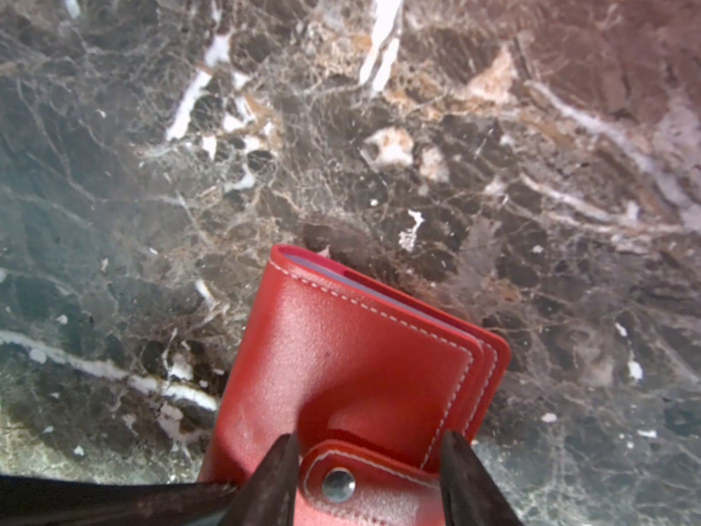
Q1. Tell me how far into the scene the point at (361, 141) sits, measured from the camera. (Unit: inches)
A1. 4.2 in.

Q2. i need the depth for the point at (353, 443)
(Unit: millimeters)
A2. 95 mm.

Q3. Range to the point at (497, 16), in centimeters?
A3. 9.4 cm.

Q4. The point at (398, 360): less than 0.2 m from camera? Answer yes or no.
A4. Yes.

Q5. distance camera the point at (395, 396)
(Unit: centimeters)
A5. 9.3 cm.

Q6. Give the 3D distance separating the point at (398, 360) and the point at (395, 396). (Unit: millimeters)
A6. 10 mm.

